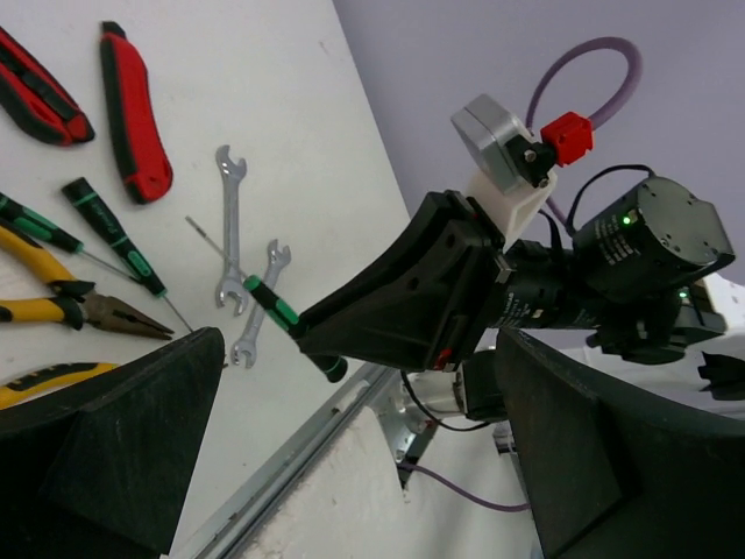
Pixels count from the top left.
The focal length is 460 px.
**Explaining to a person looking back at the camera: is the green-handled screwdriver near (14, 212) on their left or right relative to the thin screwdriver near (332, 366)? Answer in JSON.**
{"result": "right"}

**Compared with the spot now at the image centre, does the stubby slotted screwdriver near (82, 195) slip out of the picture later or earlier when the camera turns left? Answer in JSON.**
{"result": "later"}

**Turn this photo 90° to the right: does the thin screwdriver near (332, 366) end up below or above the green-handled screwdriver near (14, 212)? Answer in JSON.**
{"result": "below"}

**Which of the green-handled screwdriver near (14, 212) or the thin screwdriver near (332, 366) survives longer if the picture is cropped upward from its bottom? Answer in JSON.**
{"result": "the green-handled screwdriver"}

